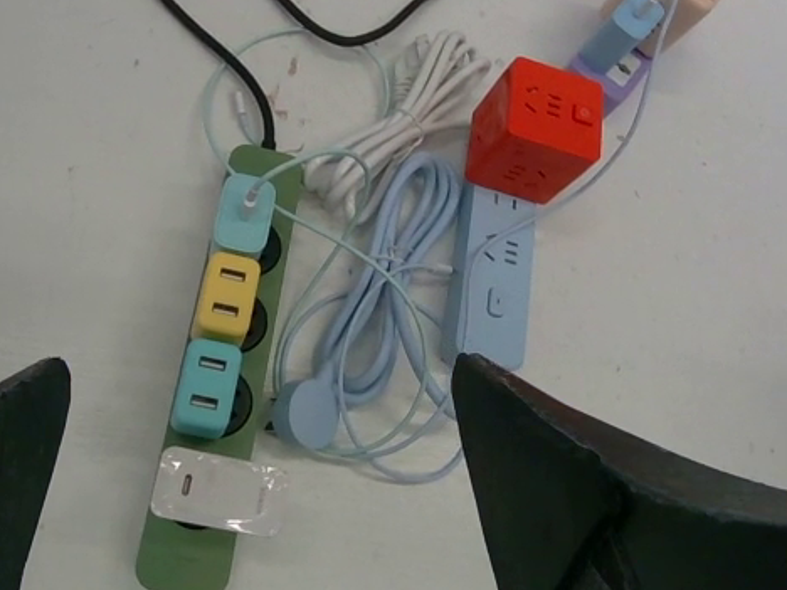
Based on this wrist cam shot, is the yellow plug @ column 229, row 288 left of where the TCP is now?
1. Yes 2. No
1
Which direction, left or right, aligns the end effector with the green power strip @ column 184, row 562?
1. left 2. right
1
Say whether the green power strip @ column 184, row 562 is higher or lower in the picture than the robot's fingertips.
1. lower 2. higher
1
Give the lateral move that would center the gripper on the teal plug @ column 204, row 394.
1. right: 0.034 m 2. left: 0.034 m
2
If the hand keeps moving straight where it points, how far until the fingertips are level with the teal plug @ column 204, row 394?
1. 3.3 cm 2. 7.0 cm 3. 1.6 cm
2
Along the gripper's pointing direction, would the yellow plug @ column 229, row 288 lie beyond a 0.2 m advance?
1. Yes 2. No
2
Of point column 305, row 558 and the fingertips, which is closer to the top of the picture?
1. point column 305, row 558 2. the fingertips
2
